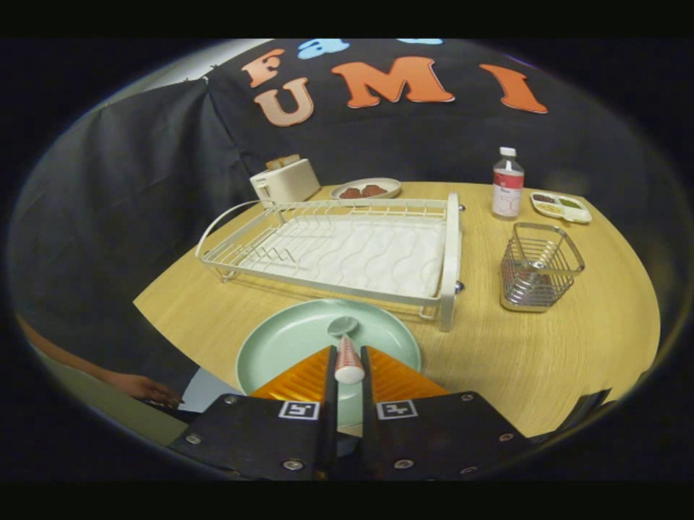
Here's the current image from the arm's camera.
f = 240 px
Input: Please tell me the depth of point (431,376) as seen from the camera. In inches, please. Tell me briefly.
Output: The z-distance from the camera to point (431,376) is 8.9 inches.
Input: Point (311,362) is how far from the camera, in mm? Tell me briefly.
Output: From the lens, point (311,362) is about 115 millimetres away.
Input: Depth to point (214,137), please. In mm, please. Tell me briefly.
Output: Relative to the camera, point (214,137) sits at a depth of 826 millimetres.
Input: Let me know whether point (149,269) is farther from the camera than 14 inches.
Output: Yep.
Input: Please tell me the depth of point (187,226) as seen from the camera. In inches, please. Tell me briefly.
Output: Seen from the camera, point (187,226) lies at a depth of 35.9 inches.
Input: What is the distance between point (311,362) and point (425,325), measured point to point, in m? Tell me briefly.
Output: As the crow flies, point (311,362) to point (425,325) is 0.208 metres.
